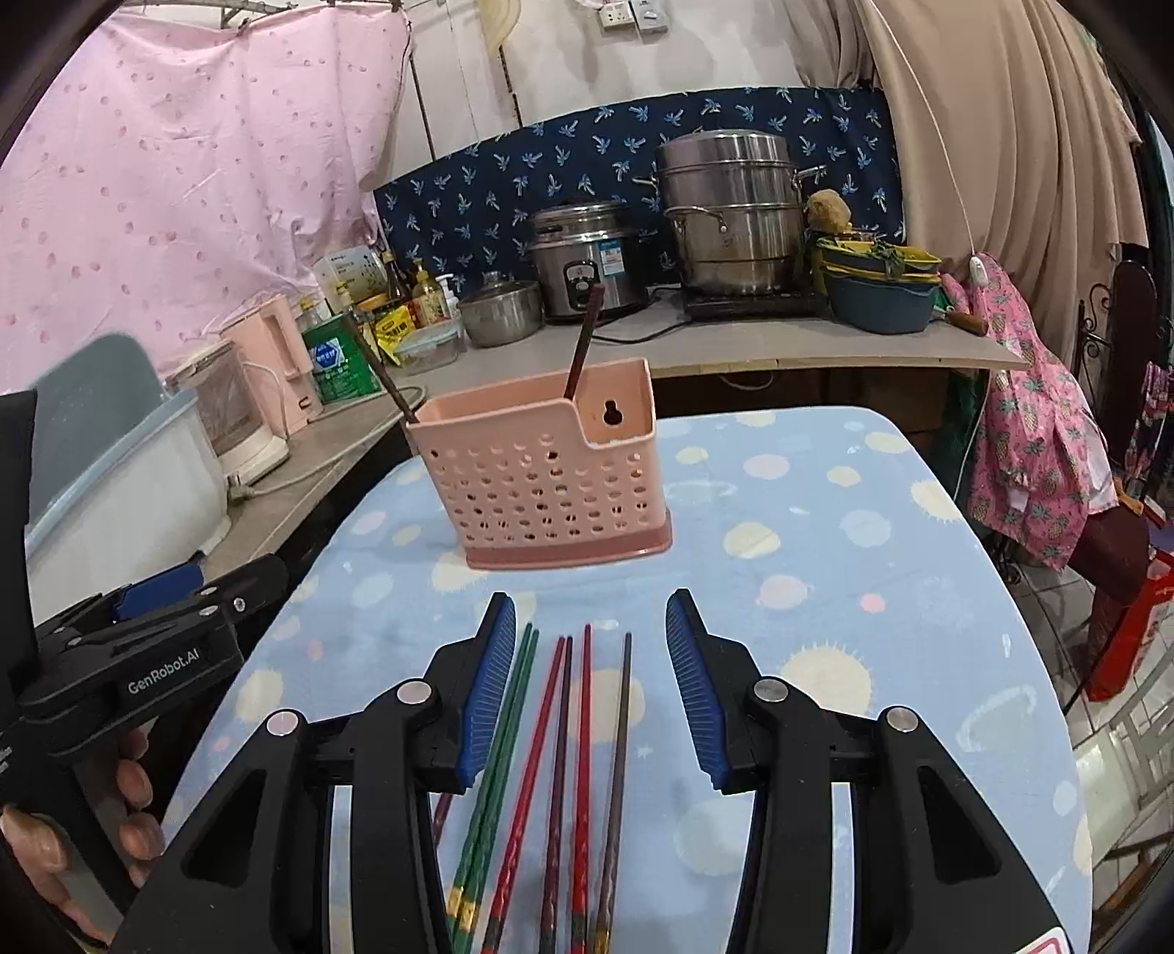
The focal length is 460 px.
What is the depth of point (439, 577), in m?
0.402
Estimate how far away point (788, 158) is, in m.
0.606
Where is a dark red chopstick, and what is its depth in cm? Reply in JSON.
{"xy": [556, 826], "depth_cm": 20.0}
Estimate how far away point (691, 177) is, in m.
0.656
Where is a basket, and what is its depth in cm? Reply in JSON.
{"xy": [540, 478], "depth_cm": 33.8}
